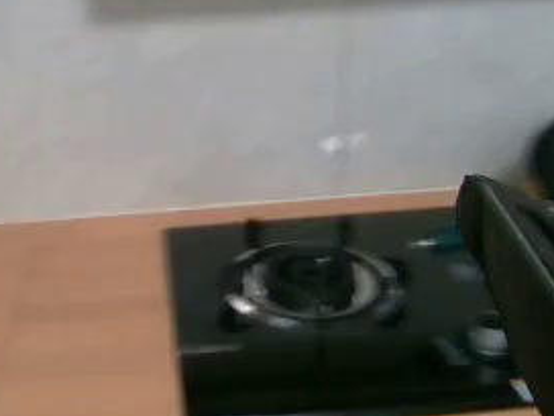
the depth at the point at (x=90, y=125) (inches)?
I'd say 38.3 inches.

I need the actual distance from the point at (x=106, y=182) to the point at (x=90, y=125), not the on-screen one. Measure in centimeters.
It comes to 10.0 centimeters.

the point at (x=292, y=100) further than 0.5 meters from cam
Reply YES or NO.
YES

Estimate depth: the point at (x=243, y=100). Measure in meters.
The depth is 1.013 meters.

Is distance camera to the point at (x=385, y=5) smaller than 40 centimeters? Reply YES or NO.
NO

